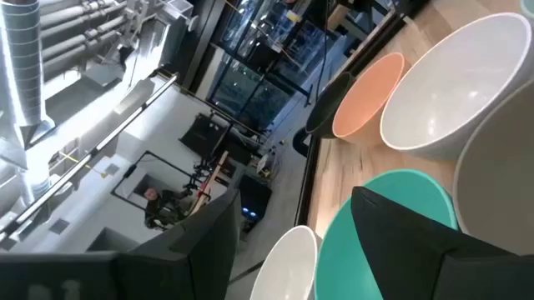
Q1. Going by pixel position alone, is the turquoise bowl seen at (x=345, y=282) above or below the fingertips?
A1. below

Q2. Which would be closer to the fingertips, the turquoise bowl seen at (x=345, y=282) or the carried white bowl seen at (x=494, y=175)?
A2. the carried white bowl

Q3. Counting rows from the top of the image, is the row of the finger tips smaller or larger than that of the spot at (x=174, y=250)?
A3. smaller

